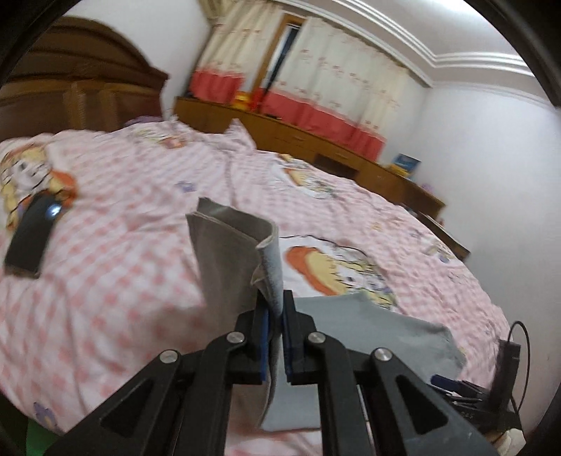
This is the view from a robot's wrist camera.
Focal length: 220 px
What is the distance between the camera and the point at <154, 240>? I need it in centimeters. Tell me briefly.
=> The point at <154, 240> is at a depth of 32.3 cm.
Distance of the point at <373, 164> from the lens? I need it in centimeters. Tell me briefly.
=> The point at <373, 164> sits 233.2 cm from the camera.
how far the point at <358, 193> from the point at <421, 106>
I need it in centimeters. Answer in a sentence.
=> The direct distance between the point at <358, 193> and the point at <421, 106> works out to 286.2 cm.
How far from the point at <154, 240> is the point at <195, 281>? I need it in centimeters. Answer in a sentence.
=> The point at <195, 281> and the point at <154, 240> sit about 11.2 cm from each other.
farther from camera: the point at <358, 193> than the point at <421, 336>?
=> yes
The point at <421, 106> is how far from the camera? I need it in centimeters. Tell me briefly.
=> The point at <421, 106> sits 222.8 cm from the camera.
